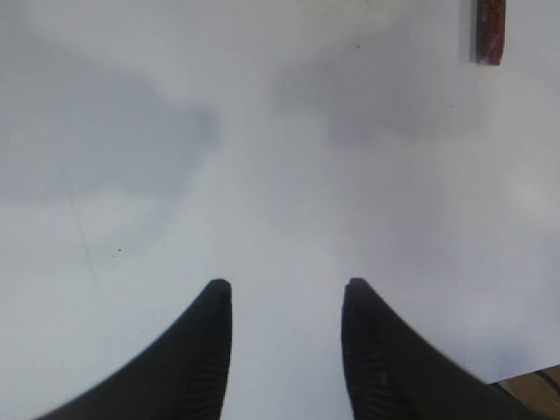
the surface at (184, 169) depth:
9.4 in
lens-to-surface at (488, 199) distance:
10.8 in
est. distance the surface at (184, 169) to the surface at (535, 233):
8.9 in
the surface at (149, 170) distance from the surface at (315, 101):
3.9 in
range the surface at (99, 241) to the surface at (471, 204):
8.7 in
the surface at (99, 241) camera range:
9.2 in
